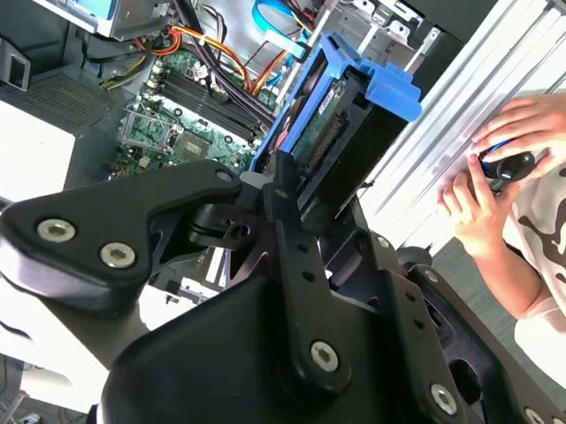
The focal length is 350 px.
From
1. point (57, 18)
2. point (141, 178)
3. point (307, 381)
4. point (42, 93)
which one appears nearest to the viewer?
point (307, 381)

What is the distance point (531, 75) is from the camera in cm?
43.9

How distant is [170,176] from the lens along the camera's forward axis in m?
0.097

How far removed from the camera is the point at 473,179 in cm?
48.4

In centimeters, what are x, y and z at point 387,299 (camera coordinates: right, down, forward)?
(2.8, 2.4, 9.1)

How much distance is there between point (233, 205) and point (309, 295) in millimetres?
42

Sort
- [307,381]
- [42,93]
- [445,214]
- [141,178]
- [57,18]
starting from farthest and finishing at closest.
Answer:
[445,214] → [57,18] → [42,93] → [141,178] → [307,381]

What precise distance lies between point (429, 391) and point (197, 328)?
1.84 inches

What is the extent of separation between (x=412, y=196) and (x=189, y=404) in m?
0.532

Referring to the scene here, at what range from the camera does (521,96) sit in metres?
0.446

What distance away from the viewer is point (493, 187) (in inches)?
20.08

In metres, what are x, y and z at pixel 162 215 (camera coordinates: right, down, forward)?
(-0.030, 0.002, 0.089)

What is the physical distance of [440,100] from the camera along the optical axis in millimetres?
459

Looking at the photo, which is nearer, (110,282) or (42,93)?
(110,282)

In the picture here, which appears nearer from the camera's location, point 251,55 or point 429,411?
point 429,411

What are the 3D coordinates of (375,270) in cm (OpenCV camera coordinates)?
(2.8, 1.8, 10.6)

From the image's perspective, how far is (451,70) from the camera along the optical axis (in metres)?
0.437

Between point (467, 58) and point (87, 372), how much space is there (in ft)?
1.669

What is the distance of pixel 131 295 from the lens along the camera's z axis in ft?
0.219

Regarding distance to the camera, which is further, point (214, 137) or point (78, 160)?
point (214, 137)

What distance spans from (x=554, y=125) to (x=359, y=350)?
0.467 metres

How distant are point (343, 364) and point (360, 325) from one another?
2.1cm

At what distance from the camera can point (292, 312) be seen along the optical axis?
0.071 m
